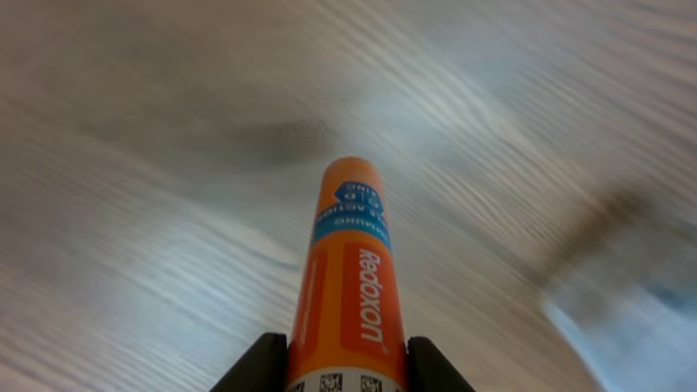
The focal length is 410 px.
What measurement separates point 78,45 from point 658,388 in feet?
1.581

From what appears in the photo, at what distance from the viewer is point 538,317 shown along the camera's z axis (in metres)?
0.316

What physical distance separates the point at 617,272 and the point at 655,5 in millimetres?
183

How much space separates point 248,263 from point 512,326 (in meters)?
0.206

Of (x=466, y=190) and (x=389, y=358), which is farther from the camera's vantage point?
(x=466, y=190)

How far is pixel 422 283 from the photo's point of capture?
0.988 ft

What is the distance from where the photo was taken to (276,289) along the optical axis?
0.967ft

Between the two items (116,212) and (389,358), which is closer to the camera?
(389,358)

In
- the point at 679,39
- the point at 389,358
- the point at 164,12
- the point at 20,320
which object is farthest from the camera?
the point at 20,320

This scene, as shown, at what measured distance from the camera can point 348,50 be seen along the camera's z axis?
0.253m

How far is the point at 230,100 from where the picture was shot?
0.257m

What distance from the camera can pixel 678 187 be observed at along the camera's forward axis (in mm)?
293

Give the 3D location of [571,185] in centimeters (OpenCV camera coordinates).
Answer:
(15.5, -0.7, 28.8)

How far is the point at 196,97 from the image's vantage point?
0.835 feet

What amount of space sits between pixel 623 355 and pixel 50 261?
43.6cm

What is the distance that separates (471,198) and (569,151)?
7.2 centimetres

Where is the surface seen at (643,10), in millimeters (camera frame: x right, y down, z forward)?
(182, -114, 258)

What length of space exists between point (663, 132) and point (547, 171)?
0.268 feet

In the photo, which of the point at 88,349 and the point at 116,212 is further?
the point at 88,349

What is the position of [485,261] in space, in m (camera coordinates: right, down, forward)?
(0.099, 0.048, 0.300)

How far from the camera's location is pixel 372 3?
247mm

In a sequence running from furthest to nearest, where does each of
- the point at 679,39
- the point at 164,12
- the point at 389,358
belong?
the point at 679,39, the point at 164,12, the point at 389,358

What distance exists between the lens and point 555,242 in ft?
0.981
